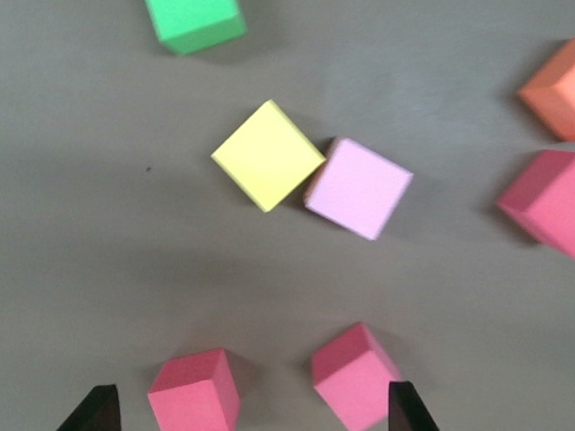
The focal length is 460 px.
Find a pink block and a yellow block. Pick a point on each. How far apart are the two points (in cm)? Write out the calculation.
Pink block: pixel (193, 397), depth ≈ 38.9 cm
Yellow block: pixel (266, 156), depth ≈ 34.7 cm
Offset across the image ≈ 21.0 cm
Depth offset = 38.9 − 34.7 = 4.2 cm
Total distance = √(offset across the image² + depth offset²) = √(21.0² + 4.2²) = 21.4 cm
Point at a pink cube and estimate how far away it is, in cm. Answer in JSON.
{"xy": [566, 199], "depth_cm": 34.7}
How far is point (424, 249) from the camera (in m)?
0.418
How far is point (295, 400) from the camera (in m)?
0.451
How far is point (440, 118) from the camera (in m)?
0.396
